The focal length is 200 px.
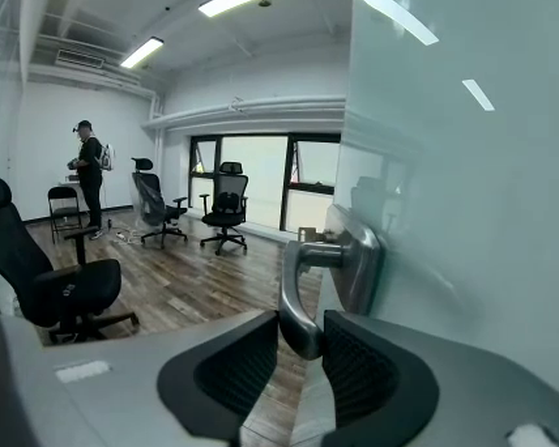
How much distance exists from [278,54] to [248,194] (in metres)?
2.350

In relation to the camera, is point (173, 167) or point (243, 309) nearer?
point (243, 309)

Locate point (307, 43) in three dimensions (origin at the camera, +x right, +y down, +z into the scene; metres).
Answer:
(0.344, -2.567, 2.192)

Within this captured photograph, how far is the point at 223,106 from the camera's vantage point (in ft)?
8.372

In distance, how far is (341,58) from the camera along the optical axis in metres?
2.044

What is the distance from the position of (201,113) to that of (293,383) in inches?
137.01

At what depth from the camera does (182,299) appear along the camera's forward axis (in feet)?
5.042

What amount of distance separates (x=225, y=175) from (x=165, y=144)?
2453 millimetres

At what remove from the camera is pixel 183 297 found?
1578 mm

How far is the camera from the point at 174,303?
148.3 centimetres

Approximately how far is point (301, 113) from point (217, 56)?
2.128 meters

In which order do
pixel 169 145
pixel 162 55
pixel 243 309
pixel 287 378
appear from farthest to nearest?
pixel 169 145 → pixel 162 55 → pixel 243 309 → pixel 287 378

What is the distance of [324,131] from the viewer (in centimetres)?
256.6

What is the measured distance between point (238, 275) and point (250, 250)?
654mm

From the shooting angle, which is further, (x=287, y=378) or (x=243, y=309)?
(x=243, y=309)

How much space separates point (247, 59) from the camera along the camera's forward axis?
2665 millimetres

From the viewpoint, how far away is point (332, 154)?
2.671 metres

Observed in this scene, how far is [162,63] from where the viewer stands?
2959mm

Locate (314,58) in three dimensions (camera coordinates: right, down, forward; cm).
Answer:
(43.4, -229.3, 220.8)

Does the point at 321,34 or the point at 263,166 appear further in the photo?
the point at 263,166

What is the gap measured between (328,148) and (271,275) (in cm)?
191.3

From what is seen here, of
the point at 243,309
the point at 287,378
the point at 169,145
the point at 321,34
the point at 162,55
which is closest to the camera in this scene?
the point at 287,378

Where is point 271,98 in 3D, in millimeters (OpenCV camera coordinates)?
(-132, -1562, 2226)
